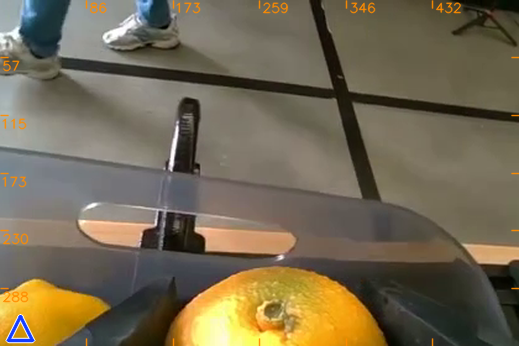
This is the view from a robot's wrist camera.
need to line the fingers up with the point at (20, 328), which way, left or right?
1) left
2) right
1
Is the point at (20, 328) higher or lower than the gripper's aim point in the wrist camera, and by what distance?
down by 0.003 m
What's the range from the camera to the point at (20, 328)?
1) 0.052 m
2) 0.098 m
2
